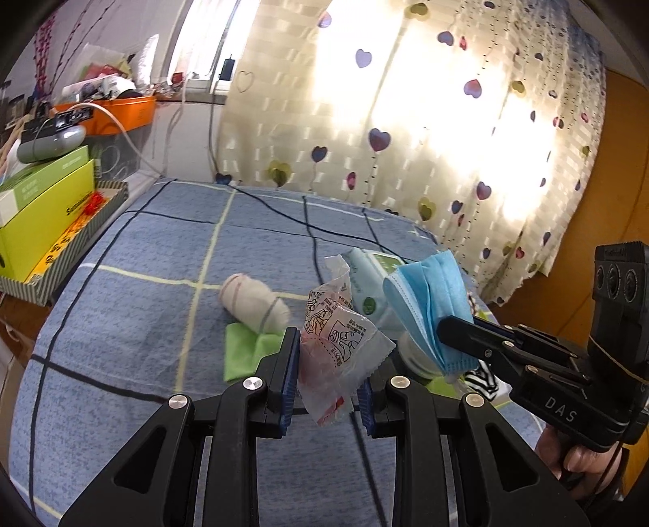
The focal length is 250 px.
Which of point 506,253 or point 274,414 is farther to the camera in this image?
point 506,253

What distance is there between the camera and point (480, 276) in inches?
35.86

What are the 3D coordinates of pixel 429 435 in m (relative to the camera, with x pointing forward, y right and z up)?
(0.053, 0.029, -0.045)

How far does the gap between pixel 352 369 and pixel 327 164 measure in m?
0.60

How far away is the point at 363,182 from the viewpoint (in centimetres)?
66.9

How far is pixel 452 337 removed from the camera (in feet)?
0.46

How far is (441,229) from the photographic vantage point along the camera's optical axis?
2.431 ft

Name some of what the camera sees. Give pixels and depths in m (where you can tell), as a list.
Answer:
- heart-print curtain (405, 121): 0.548 m
- green cloth (247, 350): 0.231 m
- clear printed plastic packet (338, 345)
- rolled white sock (254, 300): 0.251 m

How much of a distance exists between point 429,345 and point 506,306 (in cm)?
113.9

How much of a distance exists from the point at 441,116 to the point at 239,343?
2.348ft

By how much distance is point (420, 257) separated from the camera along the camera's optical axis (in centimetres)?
57.0

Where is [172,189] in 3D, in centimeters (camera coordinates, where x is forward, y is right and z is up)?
(45.3, -32.6, 17.9)

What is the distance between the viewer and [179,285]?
0.28 meters

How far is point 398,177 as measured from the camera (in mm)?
635

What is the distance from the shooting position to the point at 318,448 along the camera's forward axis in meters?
0.18

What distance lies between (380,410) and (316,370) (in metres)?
0.04

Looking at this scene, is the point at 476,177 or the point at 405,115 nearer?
the point at 405,115
